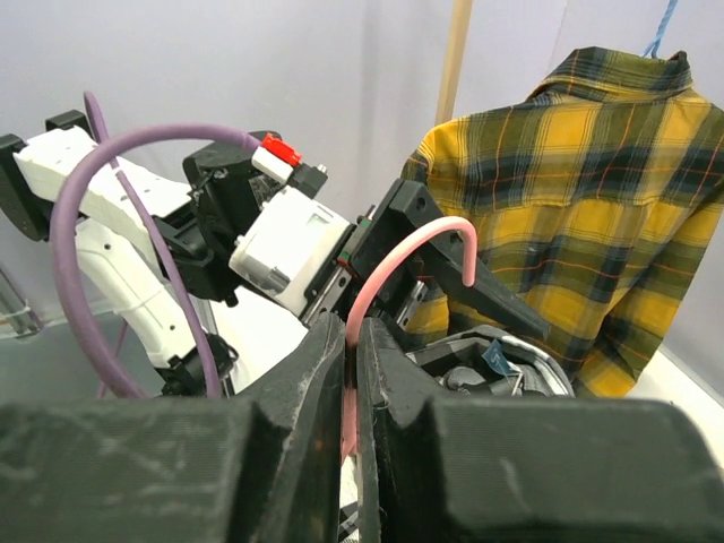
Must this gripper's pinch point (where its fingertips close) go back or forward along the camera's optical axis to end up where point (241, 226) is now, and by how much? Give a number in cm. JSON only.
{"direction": "forward", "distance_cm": 13.7}

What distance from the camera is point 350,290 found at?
252 millimetres

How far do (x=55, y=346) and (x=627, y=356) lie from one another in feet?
2.977

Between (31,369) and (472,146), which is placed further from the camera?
(31,369)

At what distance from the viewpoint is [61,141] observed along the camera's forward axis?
0.408 m

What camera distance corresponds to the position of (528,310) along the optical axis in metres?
0.262

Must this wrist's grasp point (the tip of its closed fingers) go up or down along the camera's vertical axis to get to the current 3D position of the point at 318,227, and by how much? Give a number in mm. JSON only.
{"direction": "up", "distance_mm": 39}

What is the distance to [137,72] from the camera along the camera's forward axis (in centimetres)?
60.4

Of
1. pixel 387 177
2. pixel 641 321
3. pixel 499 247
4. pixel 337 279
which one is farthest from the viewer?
pixel 387 177

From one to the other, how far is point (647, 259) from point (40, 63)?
0.805 m

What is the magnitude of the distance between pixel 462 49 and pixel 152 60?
16.30 inches

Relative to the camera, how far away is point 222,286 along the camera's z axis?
0.334 meters

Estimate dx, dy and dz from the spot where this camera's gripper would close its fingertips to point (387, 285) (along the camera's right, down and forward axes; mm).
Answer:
(19, -8, 114)

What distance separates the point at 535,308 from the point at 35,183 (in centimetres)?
59.4

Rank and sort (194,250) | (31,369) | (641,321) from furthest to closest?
1. (31,369)
2. (641,321)
3. (194,250)

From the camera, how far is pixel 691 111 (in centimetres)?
44.9

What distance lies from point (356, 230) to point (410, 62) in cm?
61.7

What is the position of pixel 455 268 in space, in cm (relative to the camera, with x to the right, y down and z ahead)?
(5.5, 0.0, 25.4)

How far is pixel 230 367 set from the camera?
1.942 ft

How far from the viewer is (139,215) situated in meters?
0.350

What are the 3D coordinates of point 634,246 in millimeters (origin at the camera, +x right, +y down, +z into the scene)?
(329, -26, 526)

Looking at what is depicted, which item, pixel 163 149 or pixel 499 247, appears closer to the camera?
pixel 499 247

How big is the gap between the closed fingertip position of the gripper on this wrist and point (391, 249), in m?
0.110

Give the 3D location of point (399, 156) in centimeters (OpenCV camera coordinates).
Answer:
(8.1, -22.1, 88.0)

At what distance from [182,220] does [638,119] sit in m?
0.444

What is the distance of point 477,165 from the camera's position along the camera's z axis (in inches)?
17.38

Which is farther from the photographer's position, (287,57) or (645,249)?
(287,57)
